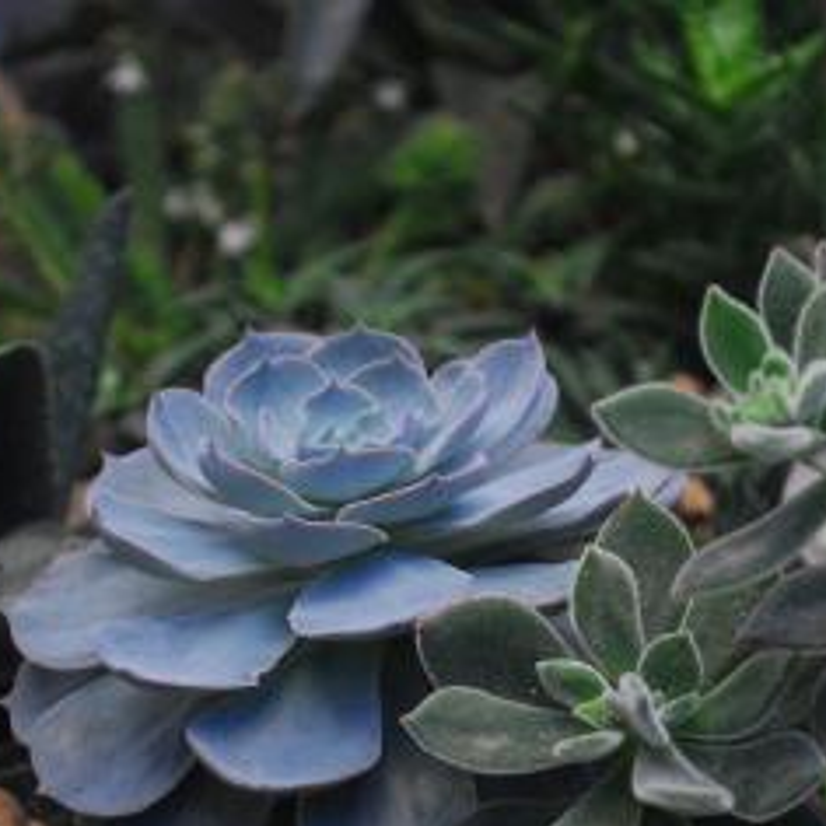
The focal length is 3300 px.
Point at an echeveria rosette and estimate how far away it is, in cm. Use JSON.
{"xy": [292, 638], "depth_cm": 67.3}
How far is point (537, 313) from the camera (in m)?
1.053
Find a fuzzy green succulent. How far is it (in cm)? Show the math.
Position in the image: (617, 708)
Edge pixels: (421, 635), (817, 785)
Span in pixels = sqrt((817 - 421)^2 + (785 - 635)^2) = 423 px
Physical span ≈ 8.2 cm
Distance = focal length * physical span / span in pixels = 3300 * 8.2 / 423 = 64.0 cm
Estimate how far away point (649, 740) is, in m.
0.626
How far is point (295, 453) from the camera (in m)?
0.689
